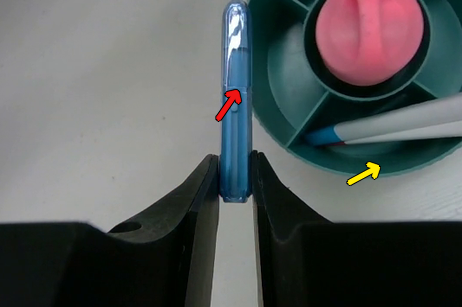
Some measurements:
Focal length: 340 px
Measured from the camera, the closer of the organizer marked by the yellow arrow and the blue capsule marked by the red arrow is the blue capsule.
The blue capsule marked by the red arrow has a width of 0.4 inches.
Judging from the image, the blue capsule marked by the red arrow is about 3.2 inches long.
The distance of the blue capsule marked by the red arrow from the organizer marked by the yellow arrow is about 4.7 inches.
